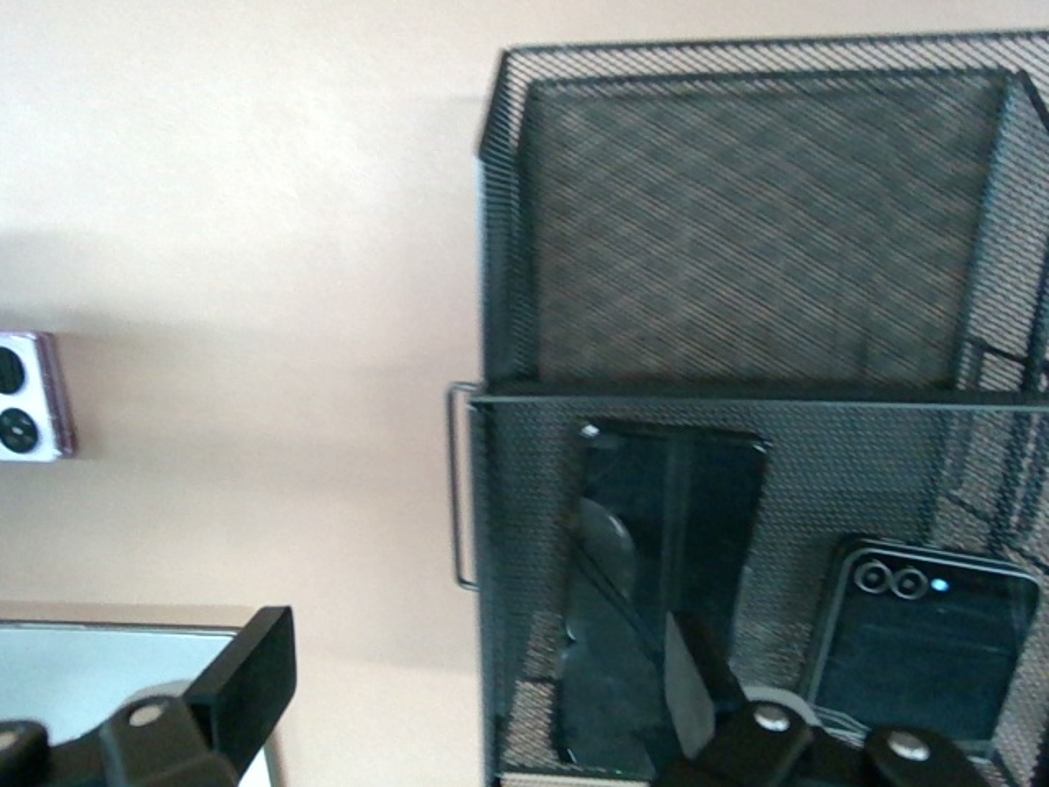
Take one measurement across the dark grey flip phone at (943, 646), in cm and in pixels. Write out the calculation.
Physical size ≈ 7.4 cm
Opposite edges: (820, 615), (1017, 665)
Apparent size = √((1017 - 820)² + (665 - 615)²) = 203 px
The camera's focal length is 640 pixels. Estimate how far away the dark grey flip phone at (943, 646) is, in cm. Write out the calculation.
Depth = focal length × physical size / apparent size = 640 × 7.4 / 203 = 23.3 cm
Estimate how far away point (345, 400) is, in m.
0.40
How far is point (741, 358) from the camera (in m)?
0.36
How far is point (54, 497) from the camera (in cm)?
44.2
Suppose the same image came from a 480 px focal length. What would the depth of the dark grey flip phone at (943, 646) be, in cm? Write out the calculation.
Depth = focal length × physical size / apparent size = 480 × 7.4 / 203 = 17.5 cm
